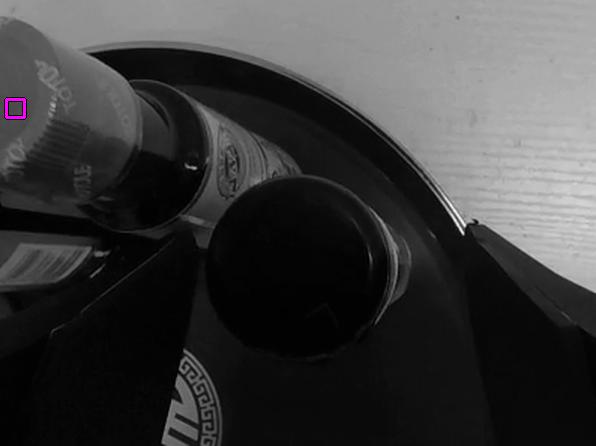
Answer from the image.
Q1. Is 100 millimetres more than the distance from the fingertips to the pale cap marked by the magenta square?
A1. Yes

